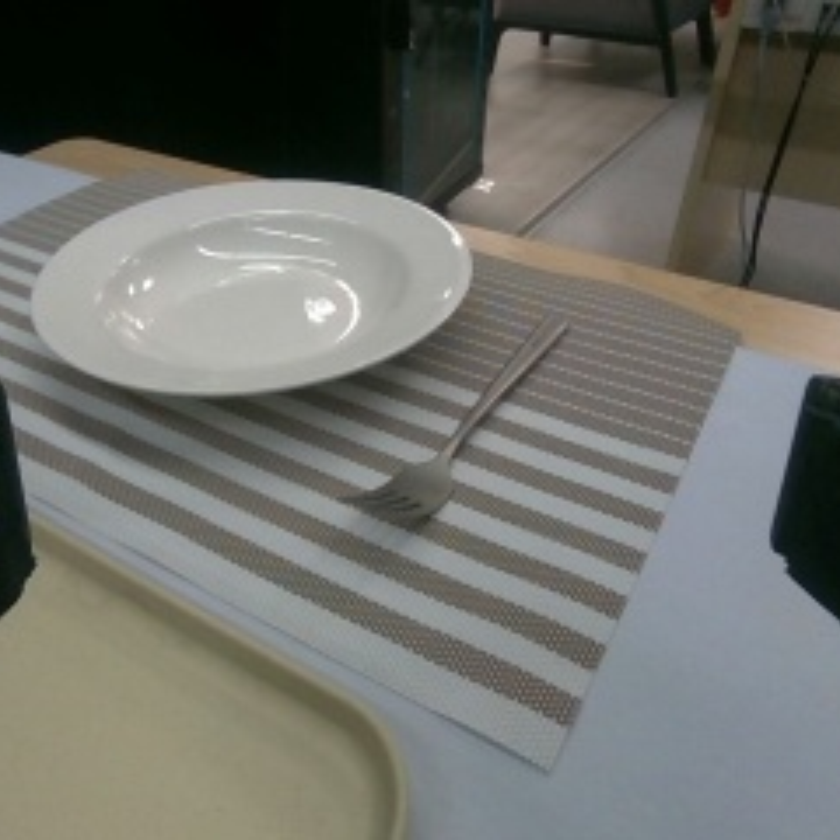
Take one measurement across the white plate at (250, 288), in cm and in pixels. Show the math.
True size ~ 20.6 cm
Opposite edges: (36, 288), (467, 288)
Apparent size = 467 - 36 = 431 px
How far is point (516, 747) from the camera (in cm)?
21.7
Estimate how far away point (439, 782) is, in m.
0.21
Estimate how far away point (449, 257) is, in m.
0.38
